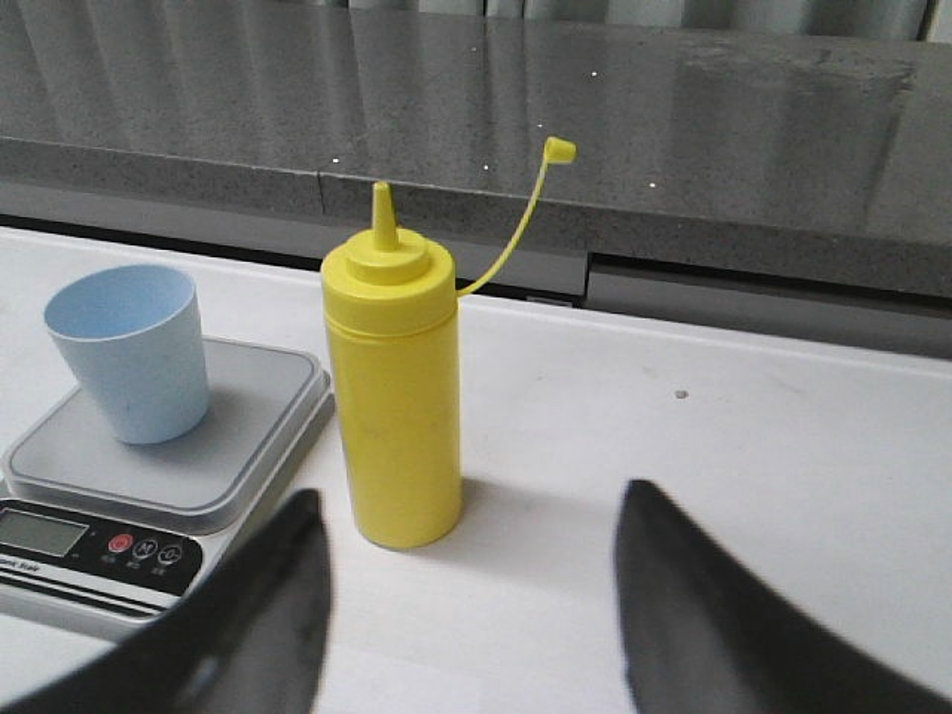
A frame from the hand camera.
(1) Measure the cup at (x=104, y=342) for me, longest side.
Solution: I'd guess 98 millimetres.
